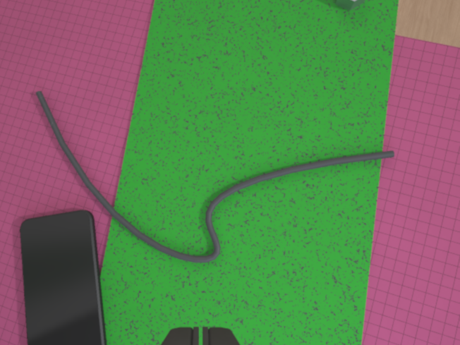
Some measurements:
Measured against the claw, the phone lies left.
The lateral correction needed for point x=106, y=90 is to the left.
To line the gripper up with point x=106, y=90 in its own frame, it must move 0.077 m up.
